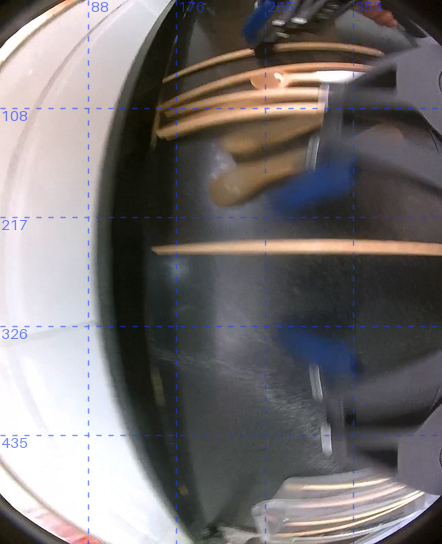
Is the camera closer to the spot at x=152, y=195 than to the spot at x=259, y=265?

no

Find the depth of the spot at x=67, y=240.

10.0 cm

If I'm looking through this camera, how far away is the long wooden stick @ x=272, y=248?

10.7 cm

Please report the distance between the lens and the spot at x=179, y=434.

13.9 cm

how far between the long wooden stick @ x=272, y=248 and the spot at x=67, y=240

11.9 cm

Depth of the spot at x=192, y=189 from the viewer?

12.3 cm

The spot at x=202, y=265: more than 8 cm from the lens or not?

yes

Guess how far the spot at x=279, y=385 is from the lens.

10.8 cm

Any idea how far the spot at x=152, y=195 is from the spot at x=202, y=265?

6.4 cm

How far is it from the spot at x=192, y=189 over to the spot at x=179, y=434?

19.3 cm

